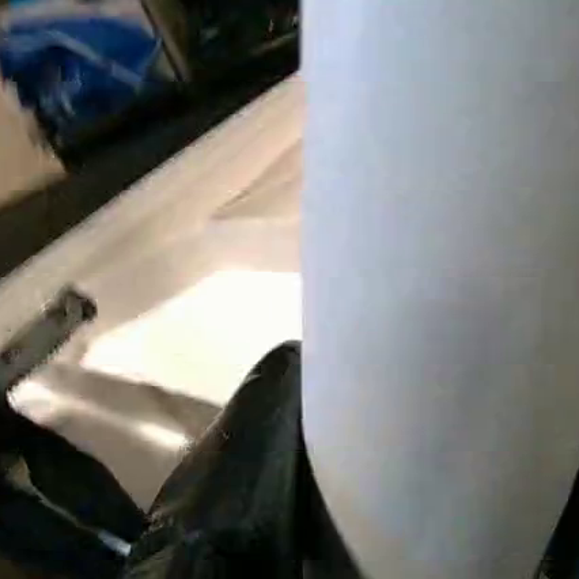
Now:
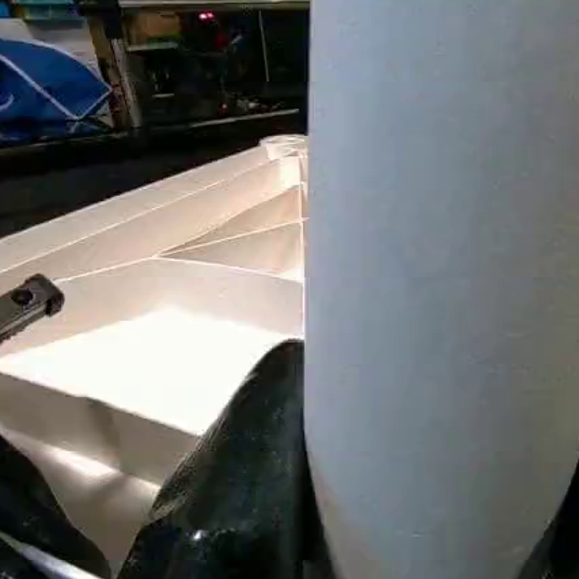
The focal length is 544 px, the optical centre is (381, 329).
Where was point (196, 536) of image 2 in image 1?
on the gripper
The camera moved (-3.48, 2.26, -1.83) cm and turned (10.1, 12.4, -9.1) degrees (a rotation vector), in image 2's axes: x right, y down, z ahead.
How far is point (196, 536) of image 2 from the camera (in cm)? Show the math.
In image 1: it moves with the camera, so can't triangulate
Depth by eye ≈ 5.2 cm
